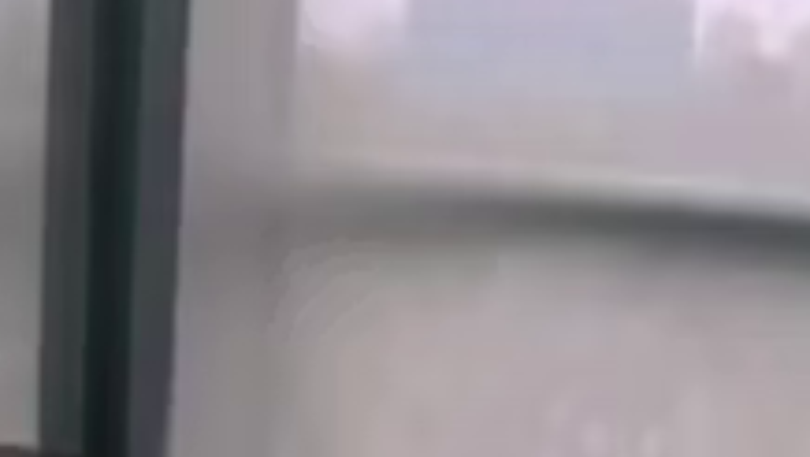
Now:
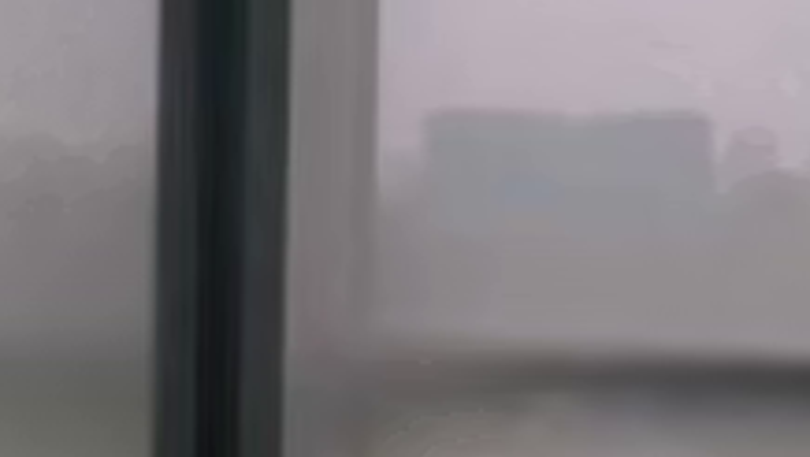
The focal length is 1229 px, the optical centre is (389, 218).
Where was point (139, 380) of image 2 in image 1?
[40, 210]
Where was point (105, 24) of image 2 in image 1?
out of view
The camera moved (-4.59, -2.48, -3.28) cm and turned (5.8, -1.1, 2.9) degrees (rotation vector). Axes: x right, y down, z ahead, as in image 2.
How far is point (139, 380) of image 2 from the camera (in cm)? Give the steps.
In image 1: (40, 210)
Lens distortion: small
Without the rotation = (40, 210) rotated by (-5.8, 1.1, -2.9) degrees = (67, 352)
Disparity in x = 67 − 139 = -72 px
Pixels from centre = 67 − 389 = -322 px
Depth = (focal length × move right − pixels from centre × move ahead) ÷ disparity = (1229 × (-4.59) − (-322) × (-3.28)) ÷ (-72) = (-5641.11 − 1056.16) ÷ (-72) = -6697.27 ÷ (-72) = 93.0 cm
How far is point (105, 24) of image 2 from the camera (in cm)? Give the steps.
In image 1: out of view, so can't triangulate
Estimated depth ≈ 91.8 cm
